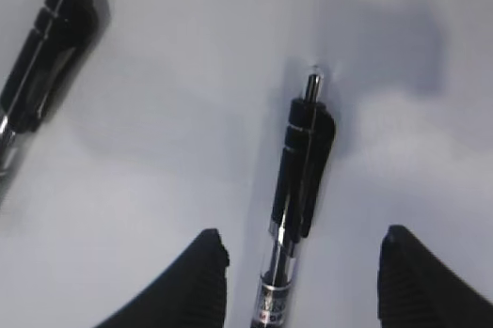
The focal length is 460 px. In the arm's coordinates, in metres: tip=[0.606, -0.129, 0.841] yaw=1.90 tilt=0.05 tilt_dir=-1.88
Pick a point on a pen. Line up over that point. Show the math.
Pen: pixel (310, 131)
Going straight down, the gripper lands at: (300, 181)
Error right in the image ≈ 0.004 m
Error up in the image ≈ 0.017 m
Image right, in the arm's axes = (cos(yaw), sin(yaw)) = (cos(1.90), sin(1.90)) = (-0.323, 0.946)
Image up, in the arm's axes = (-sin(yaw), cos(yaw)) = (-0.946, -0.323)
Move = error right × image right + error up × image up = 0.004 × (-0.323, 0.946) + 0.017 × (-0.946, -0.323) = (-0.017, -0.002) m
Goal = tip + move = (0.606, -0.129) + (-0.017, -0.002) = (0.589, -0.131) m
Distance to move = √((-0.017)² + (-0.002)²) = 0.017 m
Lined up already (within 0.02 m)? 0.017 < 0.02, so yes
